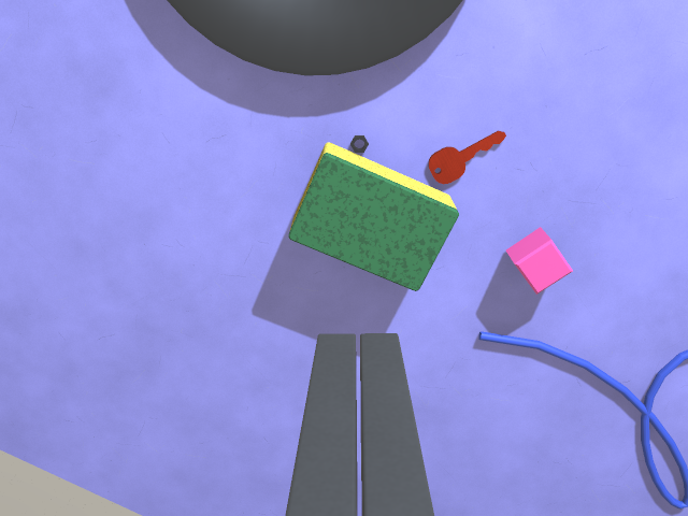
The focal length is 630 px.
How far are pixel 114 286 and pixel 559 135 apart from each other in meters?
0.303

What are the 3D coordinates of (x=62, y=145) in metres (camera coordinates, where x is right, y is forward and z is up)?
(-0.173, 0.388, 0.069)

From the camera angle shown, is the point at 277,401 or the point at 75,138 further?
the point at 277,401

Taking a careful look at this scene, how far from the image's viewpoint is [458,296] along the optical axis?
423mm

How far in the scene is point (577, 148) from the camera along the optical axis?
15.18 inches

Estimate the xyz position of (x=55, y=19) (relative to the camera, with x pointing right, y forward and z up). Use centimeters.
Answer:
(-16.6, 36.1, 13.7)

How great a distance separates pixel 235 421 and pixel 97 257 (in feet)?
0.505

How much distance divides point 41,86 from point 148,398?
0.729 ft

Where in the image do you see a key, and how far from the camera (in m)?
[458, 159], 0.385 m

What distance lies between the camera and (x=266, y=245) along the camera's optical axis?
1.348ft

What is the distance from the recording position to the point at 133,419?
46.2cm

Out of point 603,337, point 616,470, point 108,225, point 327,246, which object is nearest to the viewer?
point 327,246

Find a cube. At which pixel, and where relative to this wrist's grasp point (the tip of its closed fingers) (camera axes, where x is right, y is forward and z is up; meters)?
(539, 260), offset (0.117, 0.272, 0.022)

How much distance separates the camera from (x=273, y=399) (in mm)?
454

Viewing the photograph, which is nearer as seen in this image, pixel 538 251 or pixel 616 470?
pixel 538 251

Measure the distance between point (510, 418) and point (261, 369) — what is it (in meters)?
0.184

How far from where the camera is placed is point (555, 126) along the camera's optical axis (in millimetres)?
381

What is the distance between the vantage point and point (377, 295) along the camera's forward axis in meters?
0.423

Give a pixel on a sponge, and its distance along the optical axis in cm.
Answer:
(373, 217), 36.5 cm

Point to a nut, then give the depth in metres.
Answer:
(362, 148), 0.382 metres

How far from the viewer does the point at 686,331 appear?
43.1 centimetres
